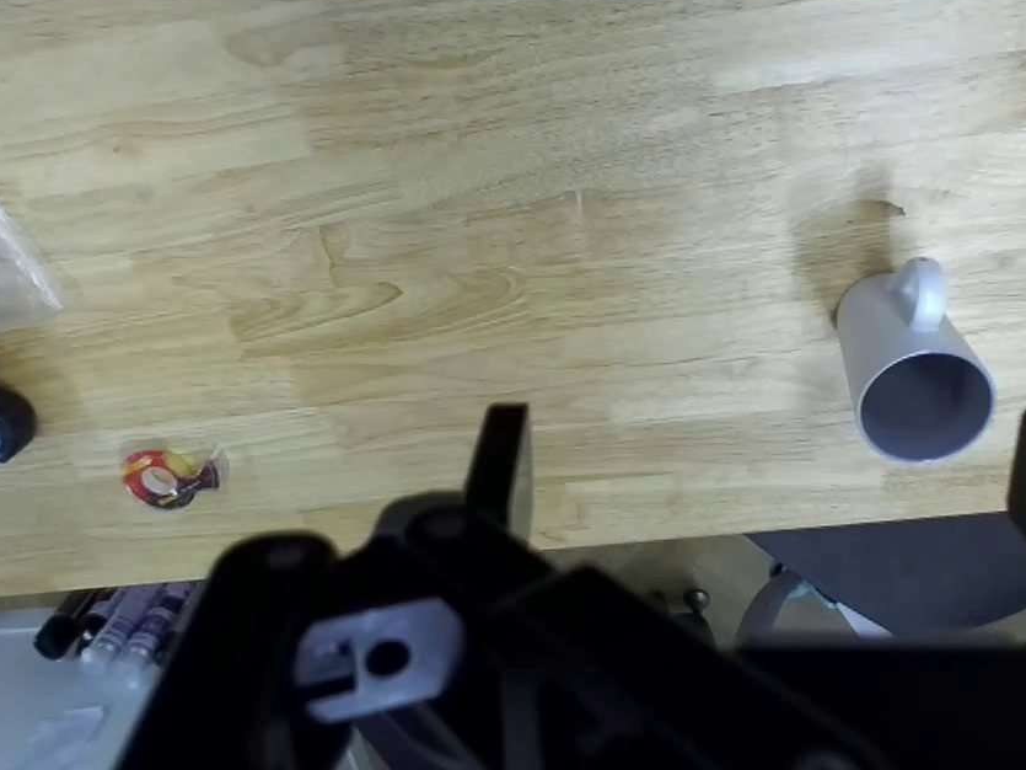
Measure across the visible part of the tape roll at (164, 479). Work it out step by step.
True span ≈ 8.1 cm
Edge pixels: (122, 479), (220, 479)
Span in pixels = 220 − 122 = 98 px
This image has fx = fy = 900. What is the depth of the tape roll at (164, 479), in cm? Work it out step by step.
Distance from the camera = focal length × true span / span in pixels = 900 × 8.1 / 98 = 74.4 cm
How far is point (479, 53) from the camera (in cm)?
59.7
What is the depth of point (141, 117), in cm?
63.3
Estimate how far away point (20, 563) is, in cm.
85.3
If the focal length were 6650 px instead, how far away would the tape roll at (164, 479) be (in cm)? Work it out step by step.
Distance from the camera = focal length × true span / span in pixels = 6650 × 8.1 / 98 = 549.6 cm
